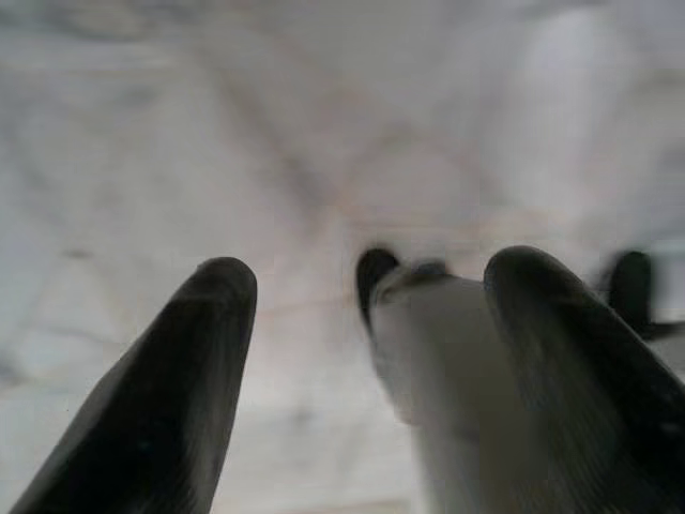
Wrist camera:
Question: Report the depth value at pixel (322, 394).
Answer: 627 mm

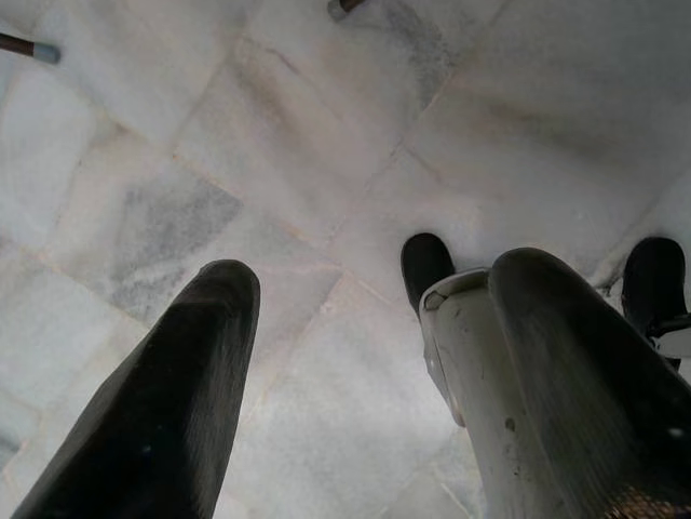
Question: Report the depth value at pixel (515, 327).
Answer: 91 mm

